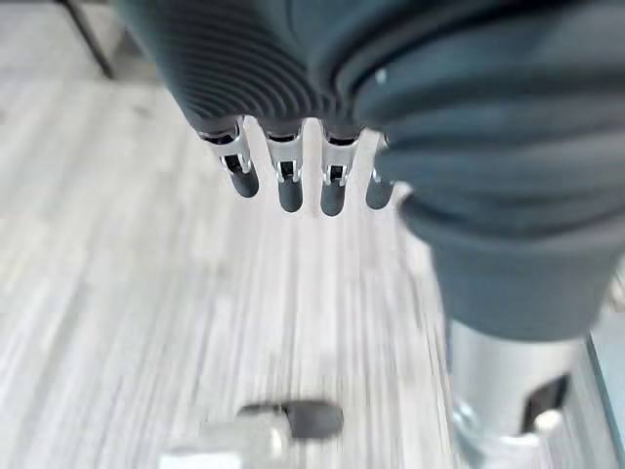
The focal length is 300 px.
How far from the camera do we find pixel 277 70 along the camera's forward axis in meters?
0.066

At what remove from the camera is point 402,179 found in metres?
0.072

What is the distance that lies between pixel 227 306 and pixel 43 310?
0.355 meters

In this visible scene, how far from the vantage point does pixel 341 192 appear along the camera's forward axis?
199 millimetres

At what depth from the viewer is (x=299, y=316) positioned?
608 millimetres

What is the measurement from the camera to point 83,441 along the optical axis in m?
0.499

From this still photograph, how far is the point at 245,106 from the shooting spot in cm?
8.2

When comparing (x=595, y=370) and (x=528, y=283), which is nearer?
(x=528, y=283)

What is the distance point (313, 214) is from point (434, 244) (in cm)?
64.9

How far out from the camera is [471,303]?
0.264 feet

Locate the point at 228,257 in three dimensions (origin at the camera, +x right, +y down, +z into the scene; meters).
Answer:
(-0.197, 0.011, 0.659)

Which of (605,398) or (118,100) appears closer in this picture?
(605,398)

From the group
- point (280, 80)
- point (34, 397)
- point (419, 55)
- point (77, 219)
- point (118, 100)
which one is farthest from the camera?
point (118, 100)

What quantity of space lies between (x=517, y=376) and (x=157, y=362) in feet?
1.974

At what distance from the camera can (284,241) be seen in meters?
0.682

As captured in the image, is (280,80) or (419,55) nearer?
(419,55)

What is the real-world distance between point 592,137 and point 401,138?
3.0cm

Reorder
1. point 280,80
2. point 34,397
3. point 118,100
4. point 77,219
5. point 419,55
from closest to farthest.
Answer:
1. point 419,55
2. point 280,80
3. point 34,397
4. point 77,219
5. point 118,100

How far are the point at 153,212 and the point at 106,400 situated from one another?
388 mm

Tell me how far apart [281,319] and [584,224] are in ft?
1.897

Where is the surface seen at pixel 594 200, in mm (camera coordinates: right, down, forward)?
(46, -9, 51)

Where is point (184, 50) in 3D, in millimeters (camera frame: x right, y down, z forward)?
(-28, -42, 63)

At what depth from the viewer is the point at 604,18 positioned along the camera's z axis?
49mm
